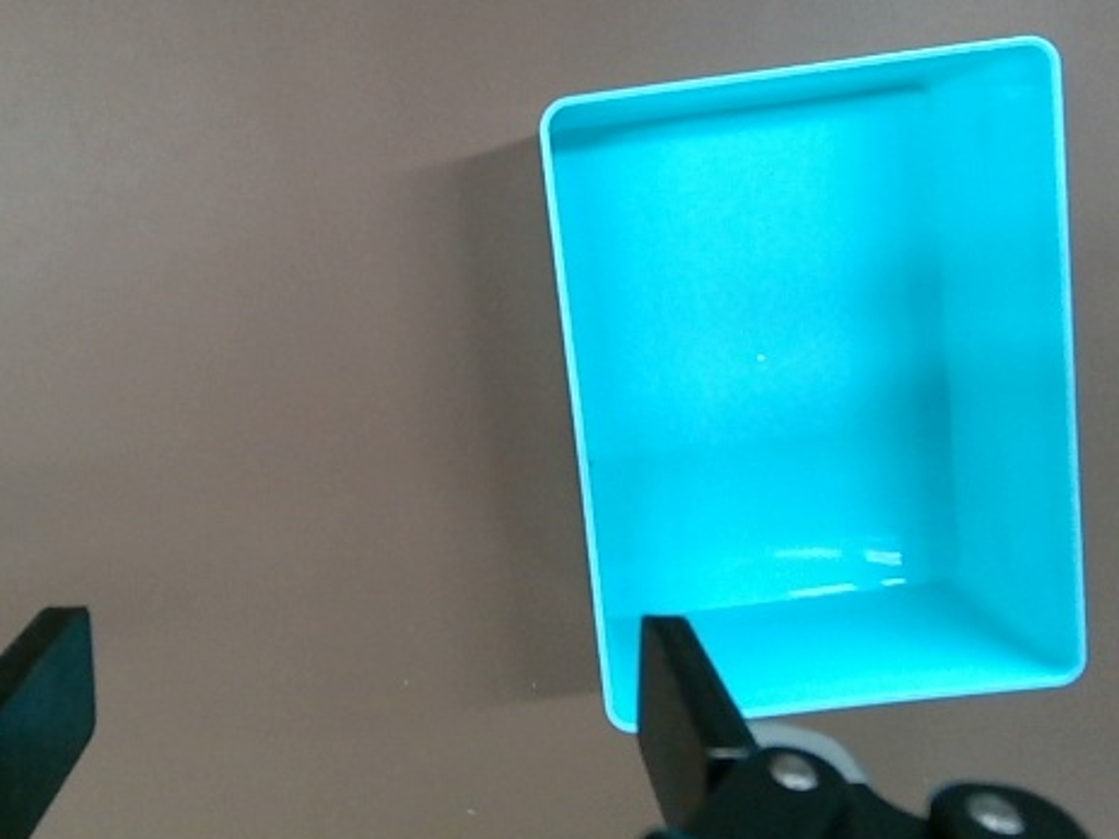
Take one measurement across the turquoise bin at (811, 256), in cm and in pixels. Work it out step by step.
Real size ≈ 25.3 cm
Opposite edges: (574, 414), (1073, 357)
Size in pixels = √((1073 − 574)² + (414 − 357)²) = 502 px
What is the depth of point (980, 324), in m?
0.51
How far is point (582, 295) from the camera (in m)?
0.55
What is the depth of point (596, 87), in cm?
53.7
